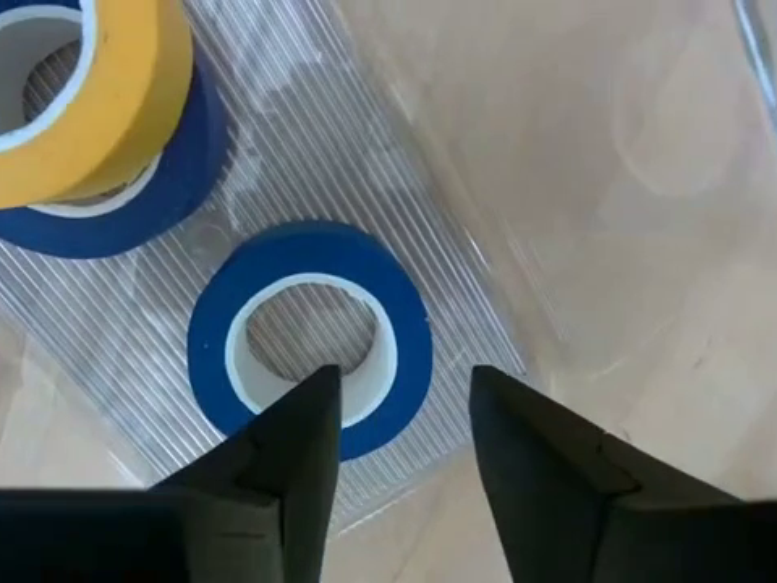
Where in the image can you see the yellow roll?
=> x=12, y=81
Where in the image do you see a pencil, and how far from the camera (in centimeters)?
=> can't see any pencil
